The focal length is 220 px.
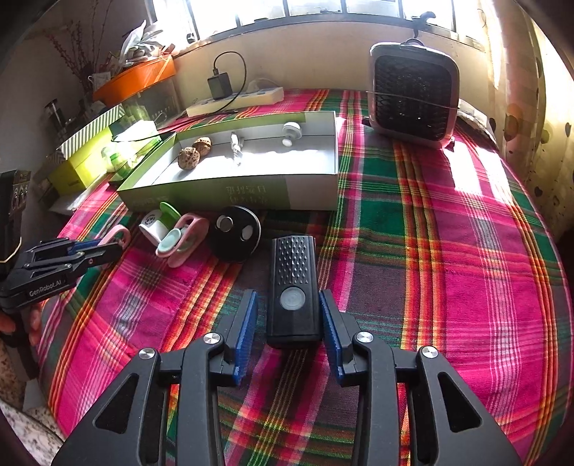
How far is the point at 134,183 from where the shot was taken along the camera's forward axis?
0.751ft

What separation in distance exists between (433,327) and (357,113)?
14.06 inches

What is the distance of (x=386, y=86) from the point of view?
19.4cm

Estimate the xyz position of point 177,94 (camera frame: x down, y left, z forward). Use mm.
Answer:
(-477, 354, 543)

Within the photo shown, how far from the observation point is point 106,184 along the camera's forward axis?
0.327 meters

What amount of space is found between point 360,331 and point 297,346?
36 mm

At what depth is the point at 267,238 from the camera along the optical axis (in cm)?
16.8

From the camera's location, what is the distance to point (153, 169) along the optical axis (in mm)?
259

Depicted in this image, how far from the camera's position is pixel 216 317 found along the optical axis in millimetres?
132

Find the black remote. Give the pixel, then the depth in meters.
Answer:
[294, 290], 0.112 meters

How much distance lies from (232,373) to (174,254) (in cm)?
12.2

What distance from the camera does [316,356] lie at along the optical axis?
4.28 inches

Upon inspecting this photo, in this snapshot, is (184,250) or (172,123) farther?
(172,123)

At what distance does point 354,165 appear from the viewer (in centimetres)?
21.6

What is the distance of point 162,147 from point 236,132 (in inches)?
4.47

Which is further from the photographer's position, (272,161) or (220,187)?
(272,161)

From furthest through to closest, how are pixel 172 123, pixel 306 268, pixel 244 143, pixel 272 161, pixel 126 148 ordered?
pixel 172 123
pixel 126 148
pixel 244 143
pixel 272 161
pixel 306 268

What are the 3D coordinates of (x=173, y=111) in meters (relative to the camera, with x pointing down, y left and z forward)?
(-0.417, 0.360, 0.557)
